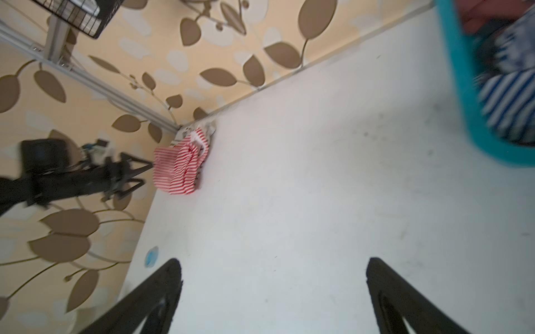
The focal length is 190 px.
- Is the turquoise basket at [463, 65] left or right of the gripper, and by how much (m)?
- Estimate: 0.183 m right.
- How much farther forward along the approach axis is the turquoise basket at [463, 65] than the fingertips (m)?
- Around 0.134 m to go.
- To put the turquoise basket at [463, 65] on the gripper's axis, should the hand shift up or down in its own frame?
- It's up in the gripper's frame.
